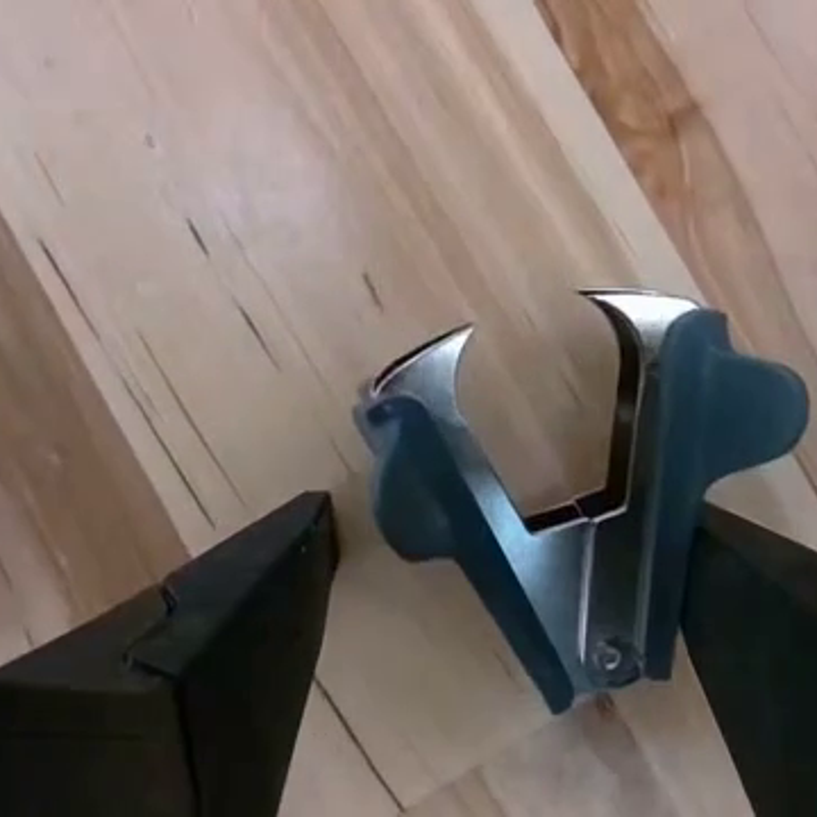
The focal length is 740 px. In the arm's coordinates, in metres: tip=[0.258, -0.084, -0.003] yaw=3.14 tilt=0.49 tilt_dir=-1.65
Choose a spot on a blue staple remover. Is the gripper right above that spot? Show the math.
Blue staple remover: pixel (582, 527)
Going straight down, the gripper lands at: (507, 543)
Offset right in the picture: about 0.008 m
Offset up in the picture: about 0.003 m
Picture right, in the arm's axes = (cos(yaw), sin(yaw)) = (cos(3.14), sin(3.14)) = (-1.000, 0.002)
Picture up, in the arm's axes = (-sin(yaw), cos(yaw)) = (-0.002, -1.000)
Move = offset right * picture right + offset up * picture up = 0.008 * (-1.000, 0.002) + 0.003 * (-0.002, -1.000) = (-0.008, -0.003) m
New position = tip + move = (0.258, -0.084) + (-0.008, -0.003) = (0.250, -0.087) m
Distance to move = sqrt((-0.008)^2 + (-0.003)^2) = 0.009 m
Lined up (within 0.02 m)? 0.009 < 0.02, so yes
